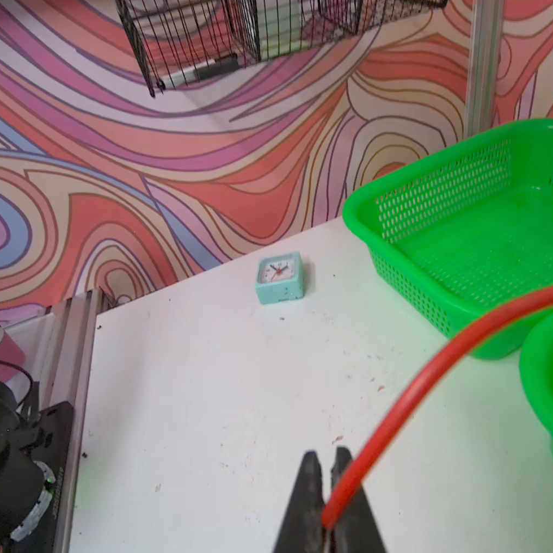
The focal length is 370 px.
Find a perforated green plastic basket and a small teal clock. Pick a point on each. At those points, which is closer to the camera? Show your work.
Perforated green plastic basket: at (540, 203), depth ≈ 54.2 cm
Small teal clock: at (278, 280), depth ≈ 47.2 cm
Depths: 47.2 < 54.2
Closer: small teal clock
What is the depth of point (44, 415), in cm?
39.7
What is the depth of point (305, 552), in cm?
6.3
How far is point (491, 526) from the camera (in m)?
0.26
